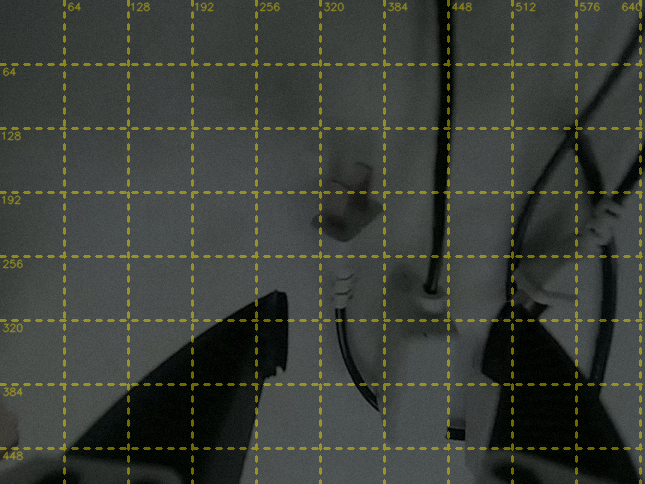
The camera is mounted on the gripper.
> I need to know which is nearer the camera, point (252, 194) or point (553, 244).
point (252, 194)
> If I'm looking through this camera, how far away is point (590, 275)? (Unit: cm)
roughly 20.0 cm
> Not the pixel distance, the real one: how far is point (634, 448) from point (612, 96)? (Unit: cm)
roughly 17.1 cm
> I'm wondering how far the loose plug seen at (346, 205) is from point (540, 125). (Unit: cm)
roughly 6.9 cm
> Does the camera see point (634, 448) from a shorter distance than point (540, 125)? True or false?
false
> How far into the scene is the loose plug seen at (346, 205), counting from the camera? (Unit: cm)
roughly 16.1 cm
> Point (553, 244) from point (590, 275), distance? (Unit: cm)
roughly 2.2 cm
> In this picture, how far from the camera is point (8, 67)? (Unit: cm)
roughly 14.0 cm
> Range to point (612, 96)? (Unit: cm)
roughly 17.3 cm
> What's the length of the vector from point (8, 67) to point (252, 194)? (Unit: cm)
roughly 7.6 cm
